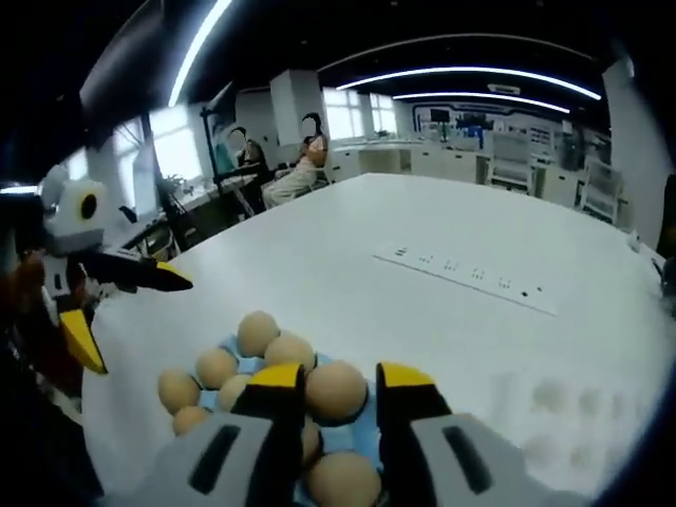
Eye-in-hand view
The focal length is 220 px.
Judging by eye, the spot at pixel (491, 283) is 0.247 metres from the camera.
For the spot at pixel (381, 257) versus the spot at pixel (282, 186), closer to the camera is the spot at pixel (381, 257).
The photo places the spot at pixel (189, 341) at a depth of 0.234 metres.
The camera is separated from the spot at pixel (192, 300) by 0.315 metres.
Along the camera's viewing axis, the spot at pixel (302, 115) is 3.463 metres out.
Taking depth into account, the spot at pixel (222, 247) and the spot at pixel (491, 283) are 0.547 metres apart.
